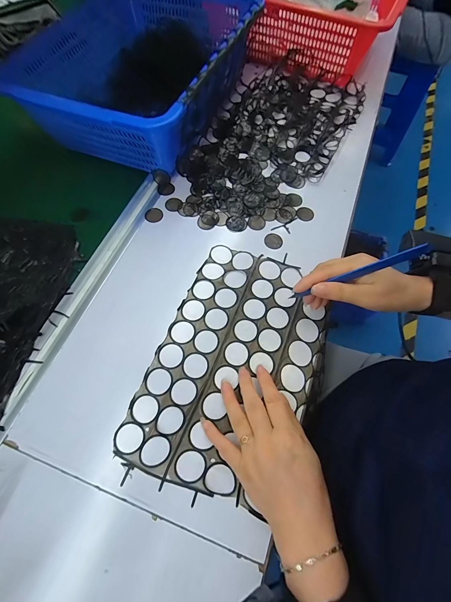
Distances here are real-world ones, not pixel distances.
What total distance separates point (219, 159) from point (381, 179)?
1370 mm

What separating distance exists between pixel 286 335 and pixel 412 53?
143.9 centimetres

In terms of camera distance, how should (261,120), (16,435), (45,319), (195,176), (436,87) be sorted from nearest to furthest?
(16,435) < (45,319) < (195,176) < (261,120) < (436,87)

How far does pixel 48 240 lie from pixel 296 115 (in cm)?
49.2

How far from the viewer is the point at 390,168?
1486 millimetres

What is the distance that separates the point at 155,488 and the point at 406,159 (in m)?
1.845

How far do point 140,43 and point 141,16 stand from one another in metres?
0.105

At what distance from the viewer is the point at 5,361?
0.338m

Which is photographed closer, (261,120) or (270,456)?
(270,456)

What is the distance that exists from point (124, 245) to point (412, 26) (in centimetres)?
139.8

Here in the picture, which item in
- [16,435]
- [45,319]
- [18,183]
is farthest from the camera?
[18,183]

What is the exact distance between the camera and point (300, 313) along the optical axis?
37.8 centimetres

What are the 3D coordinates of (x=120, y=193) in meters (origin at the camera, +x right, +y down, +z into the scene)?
(-0.254, -0.259, 0.673)

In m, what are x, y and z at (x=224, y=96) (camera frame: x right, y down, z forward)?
(-0.002, -0.387, 0.528)

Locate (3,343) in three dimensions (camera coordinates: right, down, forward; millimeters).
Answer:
(-273, 52, 343)

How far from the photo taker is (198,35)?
54.3cm

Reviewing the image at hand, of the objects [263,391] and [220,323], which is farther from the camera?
[220,323]

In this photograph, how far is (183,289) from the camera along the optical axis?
0.385 metres

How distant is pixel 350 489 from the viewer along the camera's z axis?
0.280 metres

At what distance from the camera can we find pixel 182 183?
0.462 meters

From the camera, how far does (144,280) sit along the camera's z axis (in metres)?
0.383

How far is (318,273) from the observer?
31.4cm

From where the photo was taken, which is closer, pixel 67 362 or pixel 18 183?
pixel 67 362
